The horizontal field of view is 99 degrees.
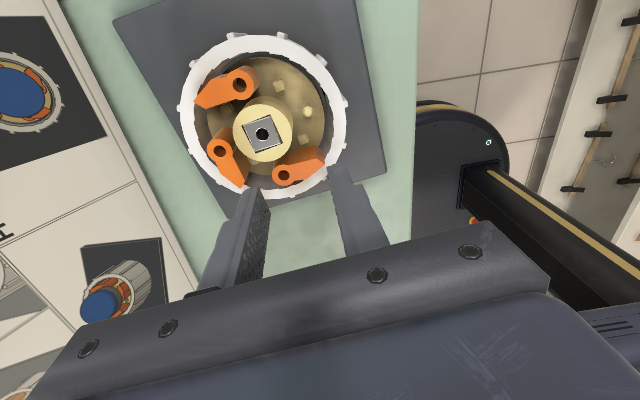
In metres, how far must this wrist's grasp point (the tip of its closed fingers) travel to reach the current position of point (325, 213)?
0.113

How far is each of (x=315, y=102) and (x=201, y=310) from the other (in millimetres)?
134

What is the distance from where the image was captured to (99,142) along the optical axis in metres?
0.196

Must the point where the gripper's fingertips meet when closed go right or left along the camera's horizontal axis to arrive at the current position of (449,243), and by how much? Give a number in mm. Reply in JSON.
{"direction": "right", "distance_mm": 43}

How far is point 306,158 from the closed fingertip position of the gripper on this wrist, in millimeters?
21

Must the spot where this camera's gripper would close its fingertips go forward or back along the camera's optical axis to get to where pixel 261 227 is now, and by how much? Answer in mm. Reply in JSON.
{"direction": "back", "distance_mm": 20}

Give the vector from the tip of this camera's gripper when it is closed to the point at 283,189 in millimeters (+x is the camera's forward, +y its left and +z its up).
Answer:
(23, 11, 2)

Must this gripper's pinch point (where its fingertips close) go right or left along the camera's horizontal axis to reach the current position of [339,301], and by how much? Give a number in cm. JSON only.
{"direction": "right", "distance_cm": 1.7}

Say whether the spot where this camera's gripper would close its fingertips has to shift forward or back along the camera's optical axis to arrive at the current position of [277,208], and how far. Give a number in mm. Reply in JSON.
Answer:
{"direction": "forward", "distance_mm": 103}

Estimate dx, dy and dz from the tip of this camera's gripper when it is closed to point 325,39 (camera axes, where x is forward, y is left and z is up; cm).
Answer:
(2.5, -1.6, 10.1)

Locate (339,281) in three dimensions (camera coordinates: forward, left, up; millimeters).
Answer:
(62, -4, -19)

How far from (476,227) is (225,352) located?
0.203 feet

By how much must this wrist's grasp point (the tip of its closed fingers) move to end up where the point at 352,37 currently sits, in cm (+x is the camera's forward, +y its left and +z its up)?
(2.5, -3.4, 10.3)

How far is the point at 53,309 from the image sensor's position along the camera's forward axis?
18.5cm

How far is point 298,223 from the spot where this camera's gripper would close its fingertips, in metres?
0.117

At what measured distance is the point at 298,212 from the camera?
0.861 feet

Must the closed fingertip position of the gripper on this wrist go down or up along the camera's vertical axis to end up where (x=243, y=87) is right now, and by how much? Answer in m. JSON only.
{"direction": "up", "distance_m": 0.055}

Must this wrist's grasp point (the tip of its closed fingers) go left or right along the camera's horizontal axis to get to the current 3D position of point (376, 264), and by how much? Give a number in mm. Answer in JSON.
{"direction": "right", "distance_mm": 26}

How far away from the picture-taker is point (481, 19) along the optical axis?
37.50 inches

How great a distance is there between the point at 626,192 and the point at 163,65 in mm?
1784
